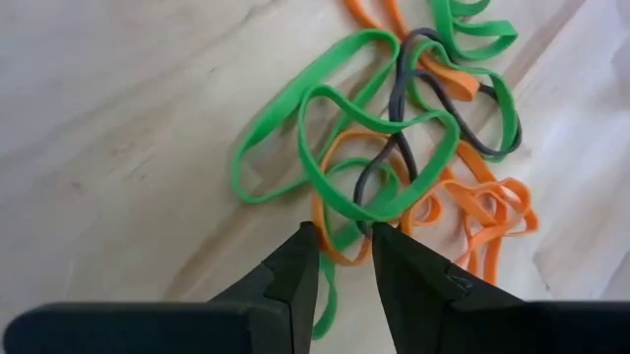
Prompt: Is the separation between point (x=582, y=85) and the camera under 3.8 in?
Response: no

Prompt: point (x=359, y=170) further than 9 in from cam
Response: no

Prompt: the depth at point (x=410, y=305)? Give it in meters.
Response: 0.073 m

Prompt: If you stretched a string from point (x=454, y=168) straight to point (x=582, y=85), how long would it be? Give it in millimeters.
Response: 106 mm

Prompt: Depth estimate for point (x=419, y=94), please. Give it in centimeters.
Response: 12.6 cm

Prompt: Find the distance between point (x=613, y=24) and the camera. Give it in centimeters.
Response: 18.4 cm

